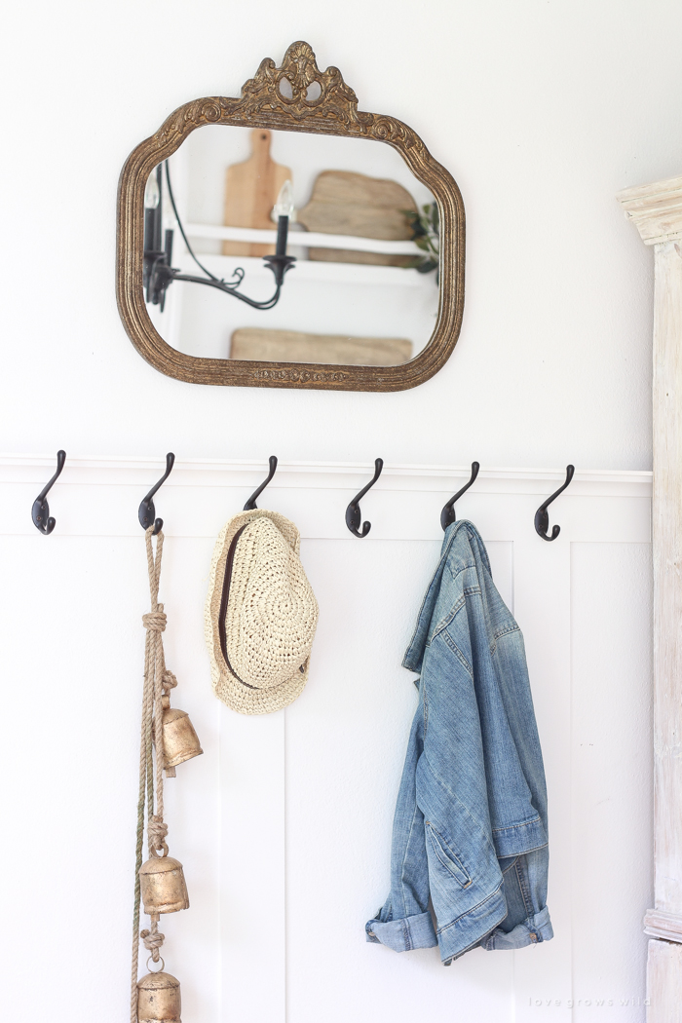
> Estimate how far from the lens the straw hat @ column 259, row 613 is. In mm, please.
1820 millimeters
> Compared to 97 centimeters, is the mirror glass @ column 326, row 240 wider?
no
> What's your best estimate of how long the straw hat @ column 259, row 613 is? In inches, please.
11.1 inches
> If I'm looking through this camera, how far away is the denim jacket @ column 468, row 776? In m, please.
1.858 meters
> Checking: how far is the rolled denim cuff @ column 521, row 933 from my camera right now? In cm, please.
190.6 centimeters
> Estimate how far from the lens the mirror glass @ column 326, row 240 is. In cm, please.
192.9 centimeters
